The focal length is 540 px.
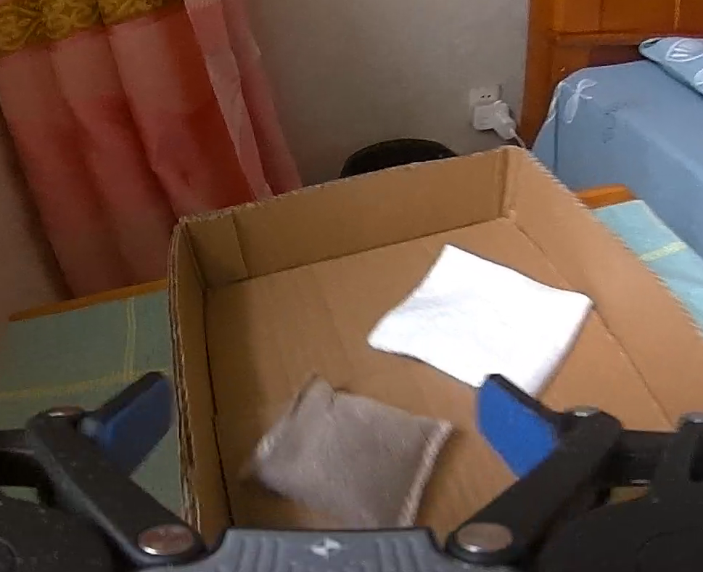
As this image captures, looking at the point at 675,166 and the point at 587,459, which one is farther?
the point at 675,166

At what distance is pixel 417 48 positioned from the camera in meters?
1.035

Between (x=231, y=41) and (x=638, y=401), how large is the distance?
0.623 meters

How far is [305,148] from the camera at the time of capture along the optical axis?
1.098m

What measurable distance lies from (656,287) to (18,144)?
2.003 ft

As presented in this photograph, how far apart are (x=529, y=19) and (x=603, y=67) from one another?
0.183m

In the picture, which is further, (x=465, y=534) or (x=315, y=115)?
(x=315, y=115)

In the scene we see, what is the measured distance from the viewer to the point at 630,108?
827mm

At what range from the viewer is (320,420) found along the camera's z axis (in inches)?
10.18

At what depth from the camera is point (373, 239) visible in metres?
0.392

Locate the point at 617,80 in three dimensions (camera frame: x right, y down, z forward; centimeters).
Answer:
(52.0, -38.7, 90.3)

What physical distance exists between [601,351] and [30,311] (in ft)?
1.371

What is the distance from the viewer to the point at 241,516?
24.6cm

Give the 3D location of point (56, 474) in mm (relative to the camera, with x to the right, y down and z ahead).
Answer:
(-46, 30, 72)

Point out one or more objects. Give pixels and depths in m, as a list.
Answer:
- cardboard box (216, 266): 0.364 m
- pink striped curtain (114, 56): 0.505 m
- grey cloth (350, 459): 0.248 m
- folded white cloth (481, 321): 0.322 m

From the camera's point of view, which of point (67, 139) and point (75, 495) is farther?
point (67, 139)

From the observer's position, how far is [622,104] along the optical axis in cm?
83.9

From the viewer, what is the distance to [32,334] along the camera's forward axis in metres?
0.359
